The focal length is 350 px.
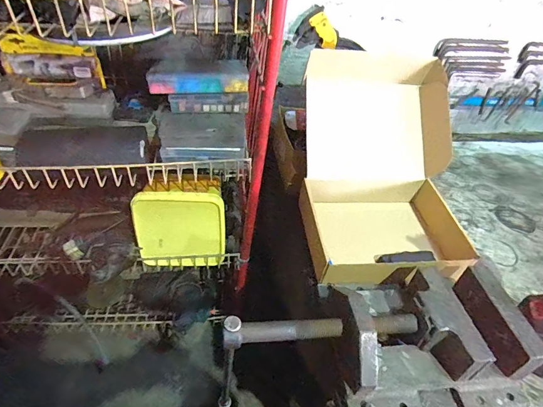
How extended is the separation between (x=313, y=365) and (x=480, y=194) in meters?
0.640

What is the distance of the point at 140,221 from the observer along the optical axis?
2.406ft

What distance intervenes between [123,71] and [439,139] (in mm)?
705

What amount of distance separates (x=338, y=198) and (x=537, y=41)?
0.644 m

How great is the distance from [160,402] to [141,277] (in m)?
0.354

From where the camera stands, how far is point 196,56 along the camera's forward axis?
30.34 inches

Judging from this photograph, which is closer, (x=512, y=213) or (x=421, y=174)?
(x=421, y=174)

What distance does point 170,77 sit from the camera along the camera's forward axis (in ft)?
2.153

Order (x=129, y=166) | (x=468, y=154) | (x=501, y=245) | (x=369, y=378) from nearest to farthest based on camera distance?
(x=369, y=378)
(x=129, y=166)
(x=501, y=245)
(x=468, y=154)

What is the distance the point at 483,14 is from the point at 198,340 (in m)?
1.124

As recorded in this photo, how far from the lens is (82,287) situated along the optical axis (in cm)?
103.6

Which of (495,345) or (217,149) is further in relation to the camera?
(217,149)

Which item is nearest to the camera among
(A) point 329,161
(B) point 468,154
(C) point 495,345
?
(C) point 495,345

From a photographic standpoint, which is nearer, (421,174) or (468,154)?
(421,174)

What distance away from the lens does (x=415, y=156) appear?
0.731 m

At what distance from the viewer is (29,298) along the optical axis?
97.9cm

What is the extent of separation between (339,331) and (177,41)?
645 millimetres

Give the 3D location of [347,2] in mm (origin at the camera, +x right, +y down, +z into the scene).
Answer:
(161, -423, 733)

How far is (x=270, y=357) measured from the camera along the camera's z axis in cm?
102.6

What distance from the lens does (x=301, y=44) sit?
30.00 inches

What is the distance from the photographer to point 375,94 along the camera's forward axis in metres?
0.719

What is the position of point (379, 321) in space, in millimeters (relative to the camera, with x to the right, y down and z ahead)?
(150, 164, 493)

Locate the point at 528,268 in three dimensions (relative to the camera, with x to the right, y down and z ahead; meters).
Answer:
(0.499, 0.126, 0.691)
